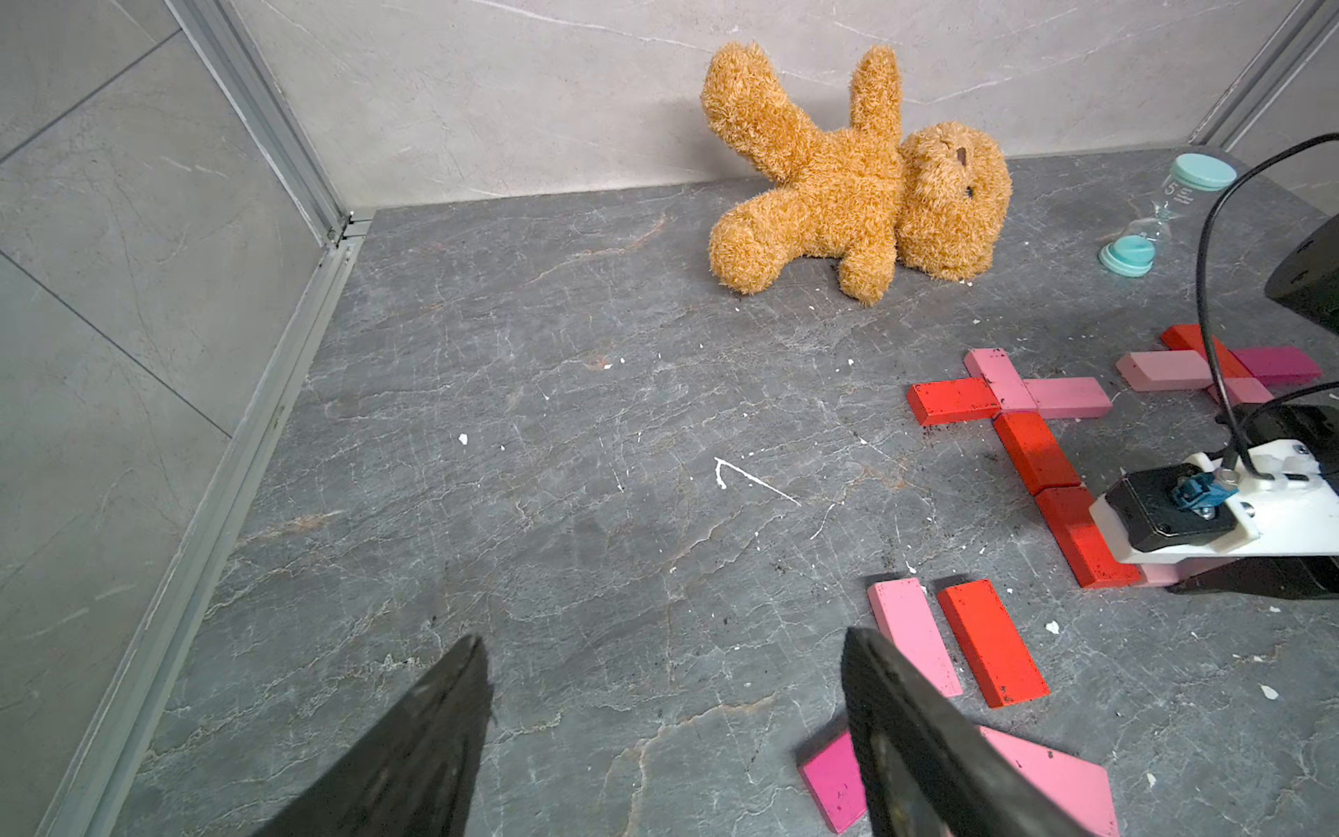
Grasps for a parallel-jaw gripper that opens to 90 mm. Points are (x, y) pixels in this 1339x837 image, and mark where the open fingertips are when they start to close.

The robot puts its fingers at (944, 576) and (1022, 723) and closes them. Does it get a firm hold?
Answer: Yes

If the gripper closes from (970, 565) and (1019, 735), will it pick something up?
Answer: Yes

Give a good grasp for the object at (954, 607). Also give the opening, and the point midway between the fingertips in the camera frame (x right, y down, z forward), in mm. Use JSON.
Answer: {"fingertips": [[946, 567], [1031, 732]], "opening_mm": 86, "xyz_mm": [190, 136, 279]}

